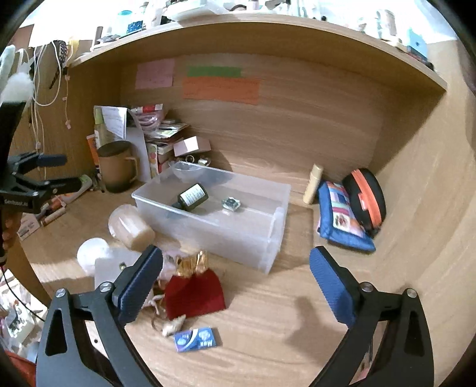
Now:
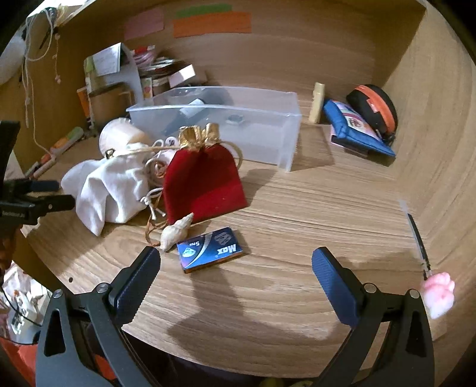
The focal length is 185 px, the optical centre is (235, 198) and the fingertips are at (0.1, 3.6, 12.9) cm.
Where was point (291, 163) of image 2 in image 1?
[270, 267]
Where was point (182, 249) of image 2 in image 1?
[177, 338]
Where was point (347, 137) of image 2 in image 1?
[329, 238]
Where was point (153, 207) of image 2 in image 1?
[157, 306]
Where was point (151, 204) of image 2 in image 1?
[156, 304]
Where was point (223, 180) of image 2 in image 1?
[209, 292]
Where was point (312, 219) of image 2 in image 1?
[274, 322]
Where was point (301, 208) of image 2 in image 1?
[268, 312]
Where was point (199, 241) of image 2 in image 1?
[188, 335]
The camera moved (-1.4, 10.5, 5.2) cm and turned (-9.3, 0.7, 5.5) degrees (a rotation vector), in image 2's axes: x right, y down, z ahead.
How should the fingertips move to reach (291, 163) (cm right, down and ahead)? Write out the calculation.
Same point in image 1: (270, 267)
Lens distortion: too large to triangulate
Depth by eye: about 22.4 cm
Right of the camera: about 7.1 cm
Down from the camera: about -4.3 cm
From the fingertips = (right, down, depth) - fingertips = (7.1, -4.3, 22.4) - (0.1, 3.6, 12.9) = (7.0, -7.9, 9.5) cm
Would the fingertips close on that exact spot? no
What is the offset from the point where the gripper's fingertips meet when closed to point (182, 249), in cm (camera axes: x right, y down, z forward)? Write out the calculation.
Same point in image 1: (177, 338)
Lens distortion: too large to triangulate
Depth by eye: about 13.8 cm
Right of the camera: about -4.2 cm
Down from the camera: about 4.0 cm
From the fingertips = (right, down, depth) - fingertips = (-4.2, 4.0, 13.8) - (0.1, 3.6, 12.9) = (-4.3, 0.4, 0.9) cm
Would the fingertips close on that exact spot? maybe
